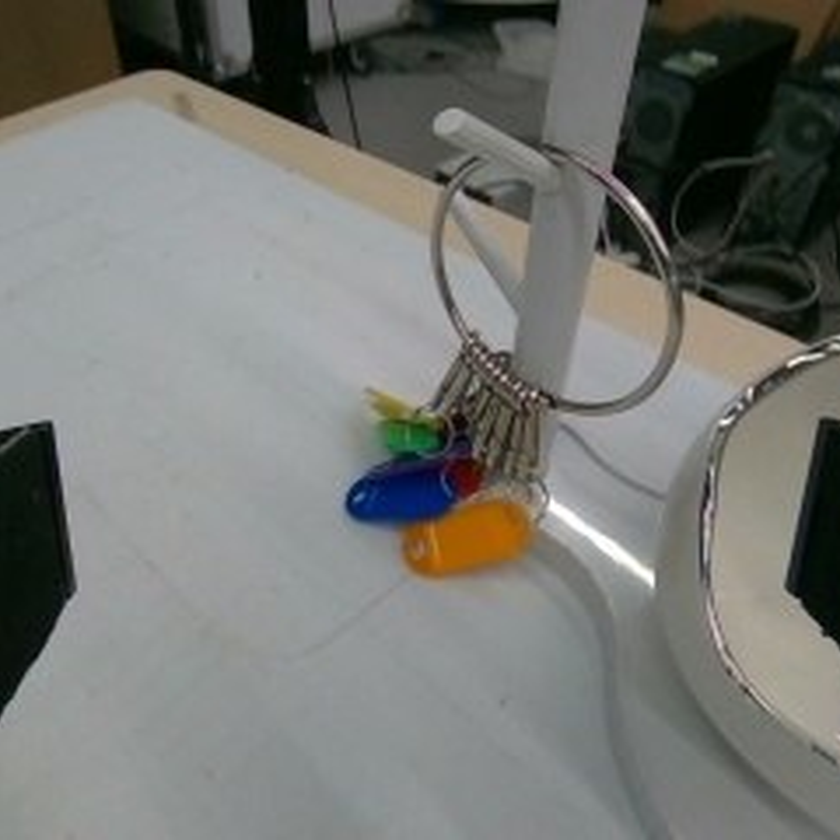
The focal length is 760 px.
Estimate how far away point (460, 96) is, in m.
2.11
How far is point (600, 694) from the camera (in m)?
0.24
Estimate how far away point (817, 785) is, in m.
0.17
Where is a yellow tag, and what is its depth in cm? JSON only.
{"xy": [456, 544], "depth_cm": 26.8}
